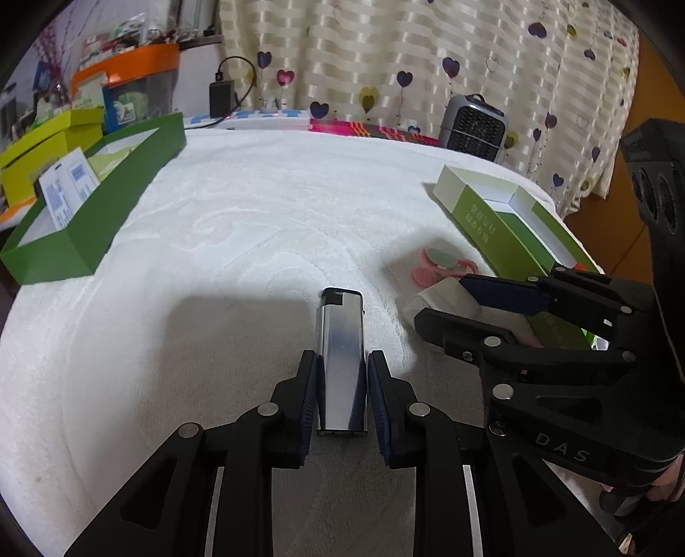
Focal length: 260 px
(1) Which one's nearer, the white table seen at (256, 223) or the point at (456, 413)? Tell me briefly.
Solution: I'd say the point at (456, 413).
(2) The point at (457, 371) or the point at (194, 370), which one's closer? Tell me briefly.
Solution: The point at (194, 370) is nearer.
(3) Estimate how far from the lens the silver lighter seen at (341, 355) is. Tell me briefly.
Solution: Looks like 0.120 metres.
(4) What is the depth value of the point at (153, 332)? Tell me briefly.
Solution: Roughly 0.113 metres from the viewpoint.
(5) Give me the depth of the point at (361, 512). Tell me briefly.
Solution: Somewhere near 0.080 metres.
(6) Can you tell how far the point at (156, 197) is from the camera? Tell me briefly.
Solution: 0.182 metres from the camera.
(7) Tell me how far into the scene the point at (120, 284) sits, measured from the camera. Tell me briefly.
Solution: About 0.124 metres.
